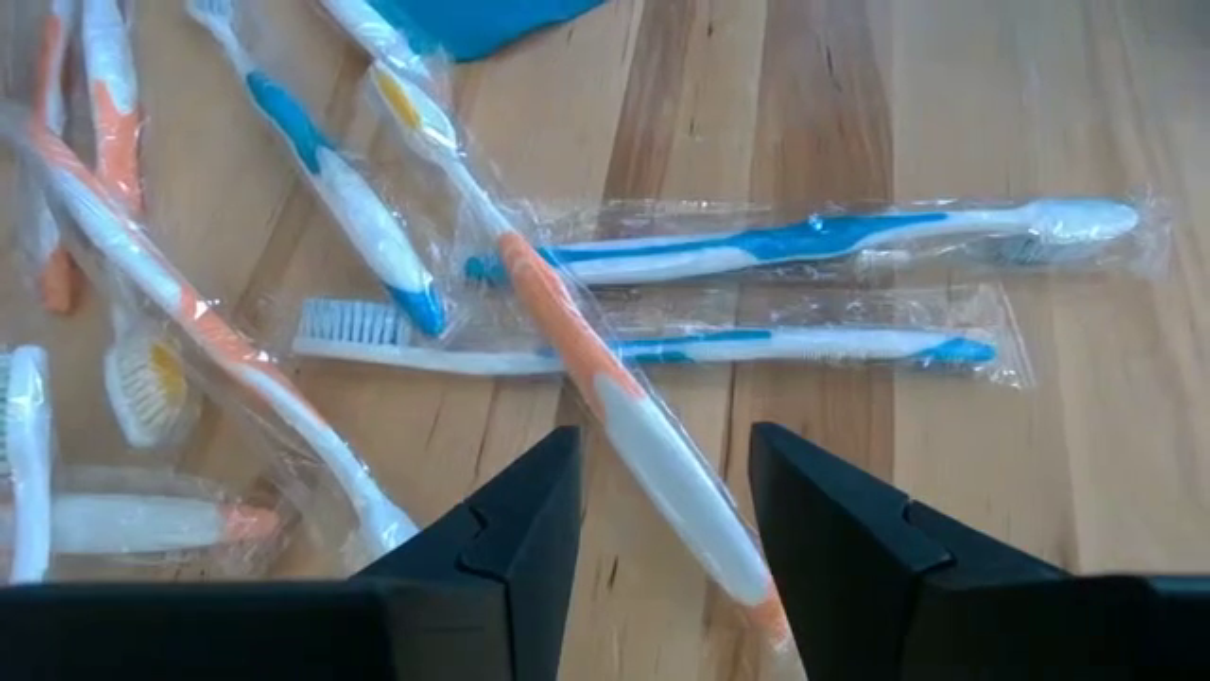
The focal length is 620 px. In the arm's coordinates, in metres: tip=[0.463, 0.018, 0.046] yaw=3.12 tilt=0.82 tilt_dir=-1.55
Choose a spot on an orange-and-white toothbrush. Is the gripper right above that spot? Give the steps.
Orange-and-white toothbrush: pixel (605, 388)
Where the gripper would land: (669, 491)
Offset right in the image: about -0.015 m
Offset up in the image: about 0.024 m
Image right, in the arm's axes = (cos(yaw), sin(yaw)) = (cos(3.12), sin(3.12)) = (-1.000, 0.022)
Image up, in the arm's axes = (-sin(yaw), cos(yaw)) = (-0.022, -1.000)
Move = offset right * image right + offset up * image up = -0.015 * (-1.000, 0.022) + 0.024 * (-0.022, -1.000) = (0.014, -0.024) m
Goal = tip + move = (0.463, 0.018) + (0.014, -0.024) = (0.477, -0.006) m
Distance to move = sqrt(0.014^2 + (-0.024)^2) = 0.028 m
Lined up (within 0.02 m)? 0.028 >= 0.02, so no
